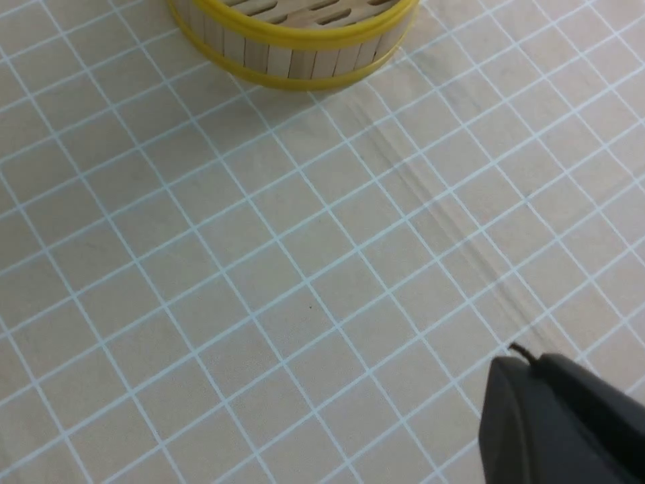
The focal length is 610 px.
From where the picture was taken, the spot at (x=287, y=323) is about 43.3 cm away.
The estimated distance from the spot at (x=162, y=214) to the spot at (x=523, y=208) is 29.0 cm.
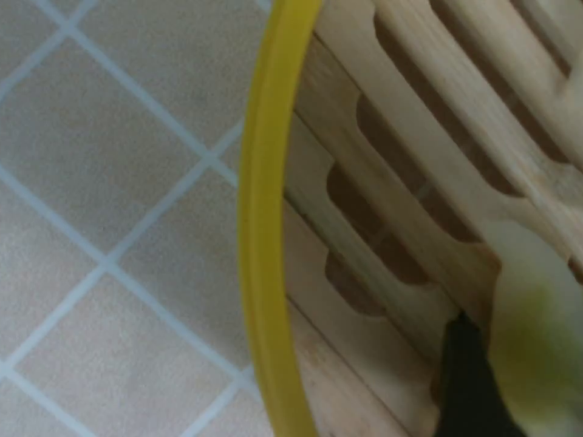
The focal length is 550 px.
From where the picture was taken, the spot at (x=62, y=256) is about 15.4 cm away.
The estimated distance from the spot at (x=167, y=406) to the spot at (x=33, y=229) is 6.0 cm.
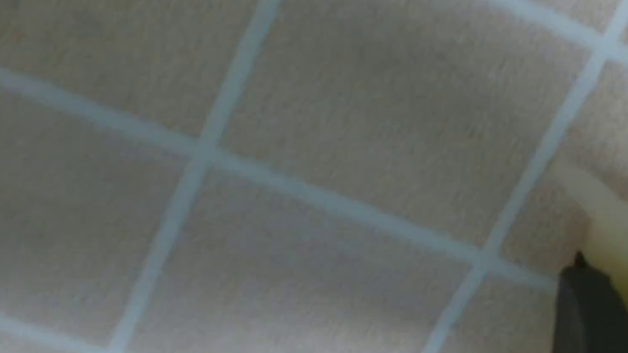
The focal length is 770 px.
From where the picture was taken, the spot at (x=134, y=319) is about 13.0 cm away.
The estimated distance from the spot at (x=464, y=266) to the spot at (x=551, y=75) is 3.5 cm.
